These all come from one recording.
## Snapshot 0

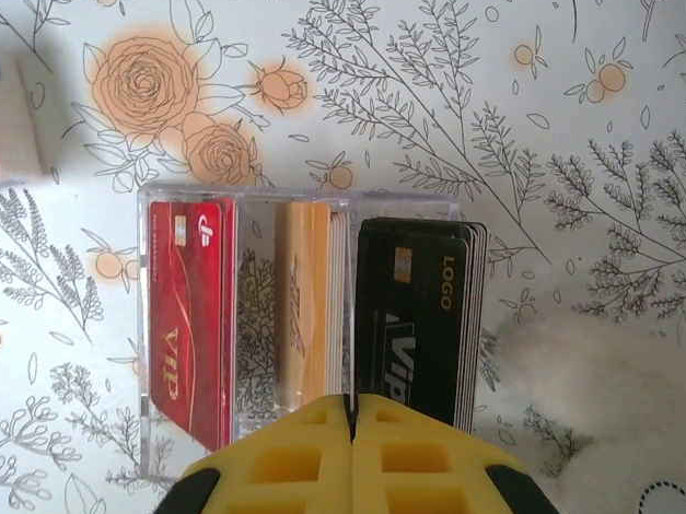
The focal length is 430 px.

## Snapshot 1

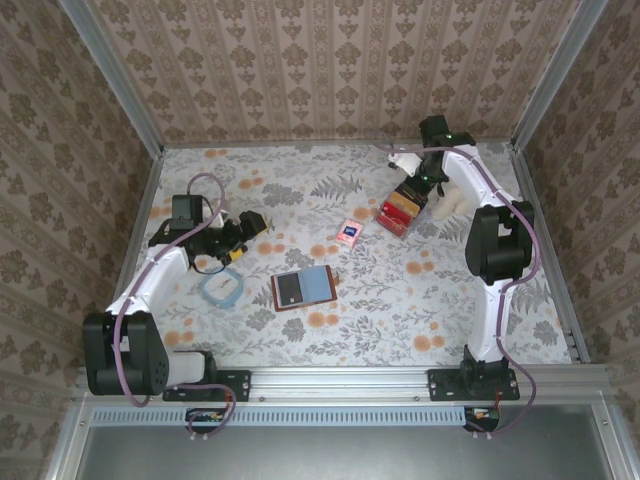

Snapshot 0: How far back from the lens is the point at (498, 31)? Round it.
I'd estimate 19 cm.
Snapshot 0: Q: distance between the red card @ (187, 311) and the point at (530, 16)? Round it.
Around 19 cm, point to point.
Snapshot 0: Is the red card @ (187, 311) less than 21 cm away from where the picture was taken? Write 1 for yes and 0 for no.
1
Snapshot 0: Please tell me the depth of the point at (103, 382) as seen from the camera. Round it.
I'd say 19 cm.
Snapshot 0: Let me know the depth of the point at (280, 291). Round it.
Maybe 17 cm.
